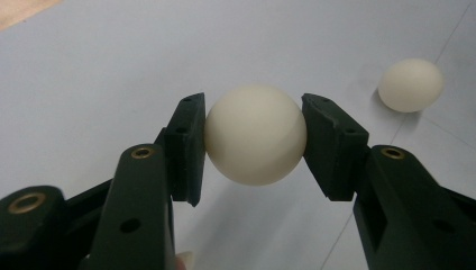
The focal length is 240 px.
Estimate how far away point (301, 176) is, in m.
0.166
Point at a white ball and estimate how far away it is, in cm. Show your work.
Location: (255, 135)
Edges: (204, 135), (307, 135)
Apparent span = 307 - 204 = 103 px
Actual span ≈ 4.4 cm
Depth = focal length × actual span / apparent span = 240 × 4.4 / 103 = 10.3 cm
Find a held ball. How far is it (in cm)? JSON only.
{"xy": [410, 84], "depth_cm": 17.0}
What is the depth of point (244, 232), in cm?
14.6
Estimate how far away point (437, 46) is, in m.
0.241
